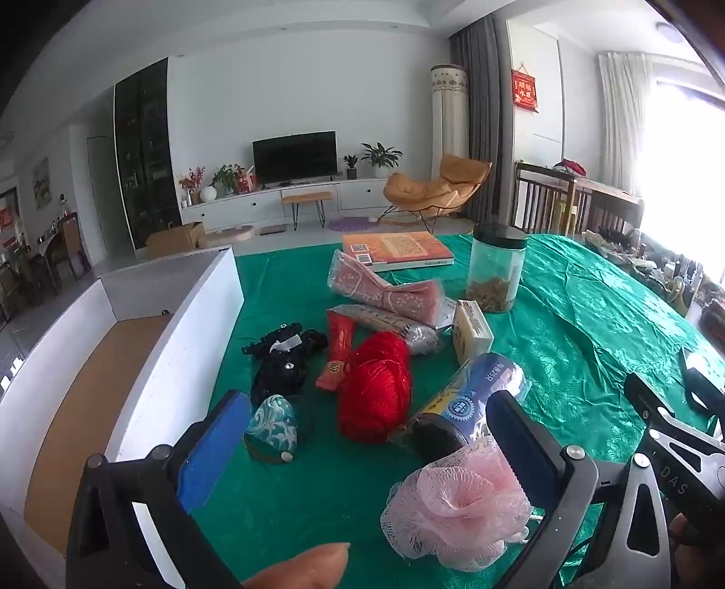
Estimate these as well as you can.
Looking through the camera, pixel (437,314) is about 0.341 metres away.
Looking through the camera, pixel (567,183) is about 1.651 metres away.
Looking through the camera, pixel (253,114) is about 2.164 metres away.
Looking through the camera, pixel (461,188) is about 1.995 metres away.
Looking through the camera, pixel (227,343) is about 0.343 metres away.
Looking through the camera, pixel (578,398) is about 0.237 metres away.
